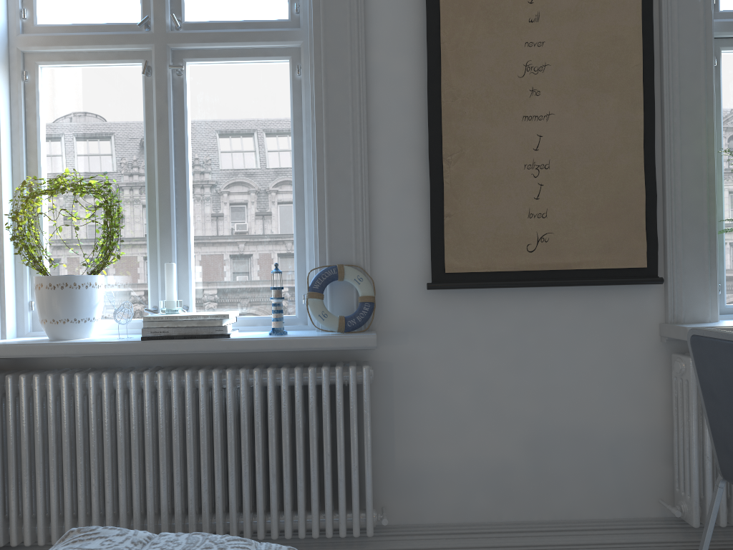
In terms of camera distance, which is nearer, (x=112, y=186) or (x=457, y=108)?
(x=457, y=108)

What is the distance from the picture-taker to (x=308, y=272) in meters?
2.22

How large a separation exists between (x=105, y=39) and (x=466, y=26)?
1.24m

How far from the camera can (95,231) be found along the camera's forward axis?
6.83 feet

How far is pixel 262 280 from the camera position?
2271 mm

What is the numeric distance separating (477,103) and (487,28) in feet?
0.82

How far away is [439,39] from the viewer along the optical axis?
82.7 inches

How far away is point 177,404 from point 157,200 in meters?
0.72

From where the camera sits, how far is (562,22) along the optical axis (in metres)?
2.11

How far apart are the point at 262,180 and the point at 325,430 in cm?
91

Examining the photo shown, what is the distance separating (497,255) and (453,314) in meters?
0.25

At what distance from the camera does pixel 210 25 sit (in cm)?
224

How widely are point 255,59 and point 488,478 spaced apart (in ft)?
5.47

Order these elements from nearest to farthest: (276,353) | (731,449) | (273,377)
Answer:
(731,449)
(273,377)
(276,353)

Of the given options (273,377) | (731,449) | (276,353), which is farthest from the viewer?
(276,353)

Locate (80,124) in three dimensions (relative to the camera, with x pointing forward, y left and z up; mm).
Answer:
(2261, 1019, 578)

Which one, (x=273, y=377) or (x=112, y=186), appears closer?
(x=273, y=377)

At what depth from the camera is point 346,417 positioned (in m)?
2.15

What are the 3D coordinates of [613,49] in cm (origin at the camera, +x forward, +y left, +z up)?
(211, -82, 79)

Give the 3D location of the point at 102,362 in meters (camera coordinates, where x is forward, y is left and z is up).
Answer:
(2.15, 0.89, -0.25)

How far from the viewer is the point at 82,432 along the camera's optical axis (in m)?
2.00

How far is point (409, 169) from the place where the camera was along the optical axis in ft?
7.05

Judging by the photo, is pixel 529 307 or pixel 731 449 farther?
pixel 529 307
